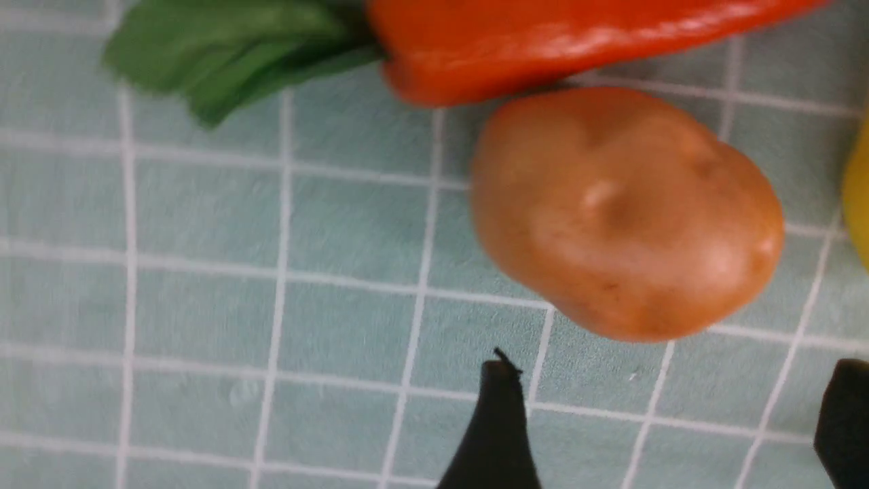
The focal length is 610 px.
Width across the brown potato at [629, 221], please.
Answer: 8 cm
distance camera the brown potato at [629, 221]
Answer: 15 cm
